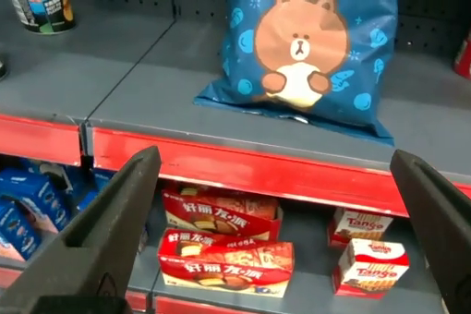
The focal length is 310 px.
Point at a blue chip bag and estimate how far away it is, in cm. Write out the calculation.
Position in the image: (307, 50)
Edges: (223, 65), (384, 71)
Apparent size = √((384 - 223)² + (71 - 65)²) = 161 px
Actual size ≈ 16.0 cm
Distance from the camera = focal length · actual size / apparent size = 310 · 16.0 / 161 = 30.8 cm
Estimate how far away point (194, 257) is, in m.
0.538
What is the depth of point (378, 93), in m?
0.312
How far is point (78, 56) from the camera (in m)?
0.384
